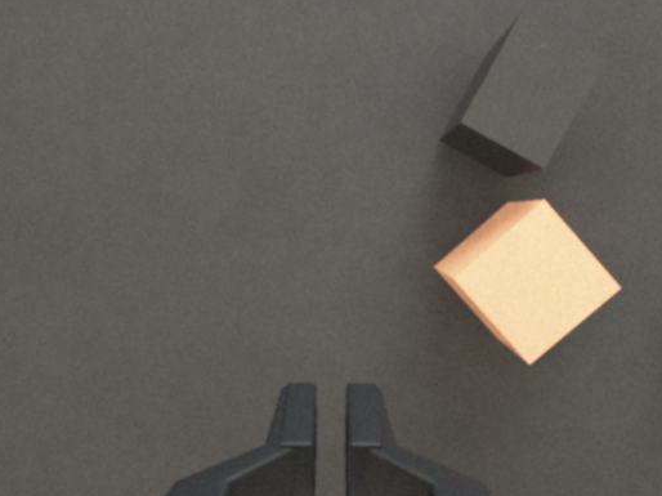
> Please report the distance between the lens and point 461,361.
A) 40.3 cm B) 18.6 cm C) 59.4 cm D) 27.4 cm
B
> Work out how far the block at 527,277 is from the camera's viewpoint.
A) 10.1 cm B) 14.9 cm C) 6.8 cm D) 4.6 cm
B
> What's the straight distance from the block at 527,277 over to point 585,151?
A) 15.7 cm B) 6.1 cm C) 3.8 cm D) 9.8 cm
B
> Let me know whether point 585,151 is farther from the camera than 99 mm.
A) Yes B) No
A
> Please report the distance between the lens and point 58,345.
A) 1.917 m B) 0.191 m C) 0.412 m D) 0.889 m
B
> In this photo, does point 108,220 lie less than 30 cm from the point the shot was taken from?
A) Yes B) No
A
